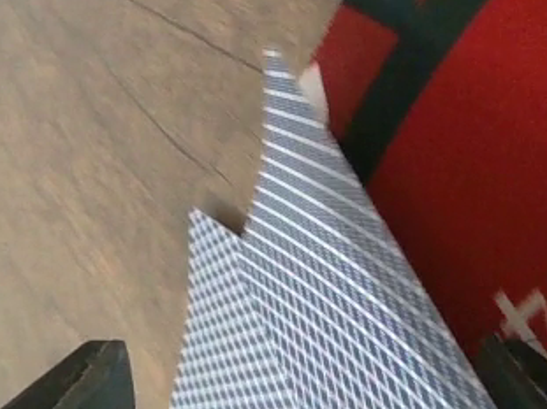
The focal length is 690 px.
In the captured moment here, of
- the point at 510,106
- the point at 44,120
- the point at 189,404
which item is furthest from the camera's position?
the point at 44,120

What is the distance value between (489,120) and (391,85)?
21mm

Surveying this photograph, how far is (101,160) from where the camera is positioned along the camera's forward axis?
0.816 ft

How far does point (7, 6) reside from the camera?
1.145 ft

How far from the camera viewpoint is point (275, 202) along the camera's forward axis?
0.137m

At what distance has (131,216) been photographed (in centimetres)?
22.8

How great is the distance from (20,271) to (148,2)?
8.98 inches

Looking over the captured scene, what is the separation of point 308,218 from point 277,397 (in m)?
0.039

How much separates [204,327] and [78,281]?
12.8 centimetres

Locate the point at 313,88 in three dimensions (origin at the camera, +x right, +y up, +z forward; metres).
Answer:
(0.008, 0.022, 0.130)

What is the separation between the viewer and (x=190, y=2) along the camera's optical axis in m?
0.175

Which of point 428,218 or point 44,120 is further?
point 44,120

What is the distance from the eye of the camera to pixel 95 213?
0.261m

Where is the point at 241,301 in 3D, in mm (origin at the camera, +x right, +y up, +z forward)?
(-7, -21, 154)

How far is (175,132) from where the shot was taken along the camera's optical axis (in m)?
0.193

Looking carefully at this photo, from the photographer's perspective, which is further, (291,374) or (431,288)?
(291,374)

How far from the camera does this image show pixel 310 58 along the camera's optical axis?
0.441 ft

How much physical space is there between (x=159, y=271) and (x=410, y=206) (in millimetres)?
118

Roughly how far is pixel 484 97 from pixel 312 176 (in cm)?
3.9

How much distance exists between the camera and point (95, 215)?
261mm

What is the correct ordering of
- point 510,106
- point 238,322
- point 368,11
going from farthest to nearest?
1. point 238,322
2. point 368,11
3. point 510,106

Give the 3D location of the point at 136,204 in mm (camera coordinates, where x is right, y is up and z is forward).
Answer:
(-44, 0, 224)

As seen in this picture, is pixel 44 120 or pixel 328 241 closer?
pixel 328 241
